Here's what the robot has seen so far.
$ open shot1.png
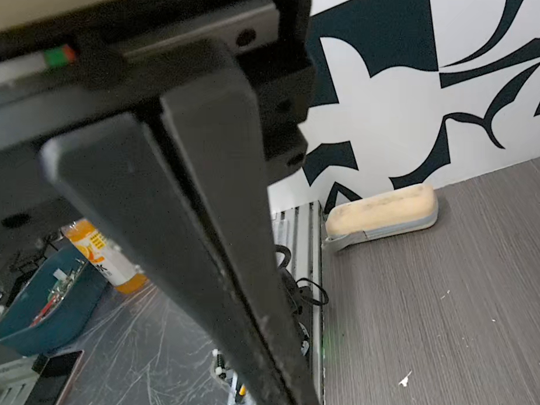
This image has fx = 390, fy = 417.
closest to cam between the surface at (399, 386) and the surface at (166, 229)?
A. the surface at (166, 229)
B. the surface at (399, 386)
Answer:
A. the surface at (166, 229)
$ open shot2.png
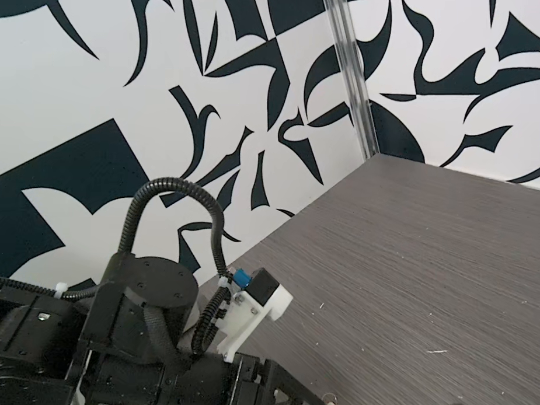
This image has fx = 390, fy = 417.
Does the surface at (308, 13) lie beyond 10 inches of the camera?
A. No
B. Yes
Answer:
B. Yes
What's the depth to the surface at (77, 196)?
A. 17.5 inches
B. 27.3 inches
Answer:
B. 27.3 inches
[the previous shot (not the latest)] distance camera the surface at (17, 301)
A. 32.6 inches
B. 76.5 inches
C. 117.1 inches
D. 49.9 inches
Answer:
A. 32.6 inches
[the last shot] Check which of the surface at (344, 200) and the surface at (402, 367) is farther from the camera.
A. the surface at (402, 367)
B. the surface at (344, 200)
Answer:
B. the surface at (344, 200)
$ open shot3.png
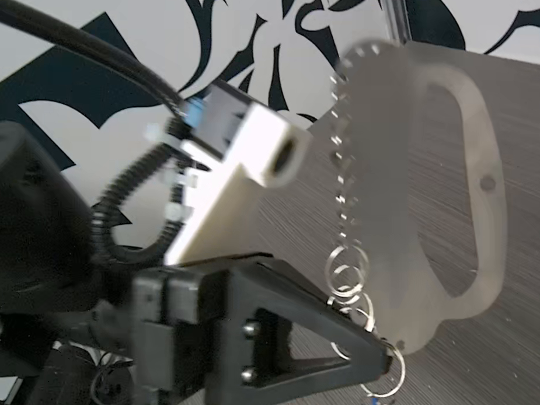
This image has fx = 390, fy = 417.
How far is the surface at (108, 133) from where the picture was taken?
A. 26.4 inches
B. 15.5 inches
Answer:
A. 26.4 inches
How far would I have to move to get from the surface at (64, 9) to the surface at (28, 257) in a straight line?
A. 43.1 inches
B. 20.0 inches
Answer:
B. 20.0 inches
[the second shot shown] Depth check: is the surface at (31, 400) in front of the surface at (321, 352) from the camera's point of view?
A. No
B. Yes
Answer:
B. Yes
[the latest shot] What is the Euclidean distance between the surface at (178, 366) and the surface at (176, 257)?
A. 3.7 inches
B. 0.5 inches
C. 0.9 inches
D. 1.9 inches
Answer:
D. 1.9 inches
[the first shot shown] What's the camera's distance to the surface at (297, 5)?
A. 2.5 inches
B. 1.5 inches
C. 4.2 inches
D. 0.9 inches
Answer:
C. 4.2 inches
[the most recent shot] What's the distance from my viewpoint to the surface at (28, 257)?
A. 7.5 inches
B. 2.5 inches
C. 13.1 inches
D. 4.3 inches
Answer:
A. 7.5 inches
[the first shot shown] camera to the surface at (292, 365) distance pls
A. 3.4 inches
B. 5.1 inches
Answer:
A. 3.4 inches
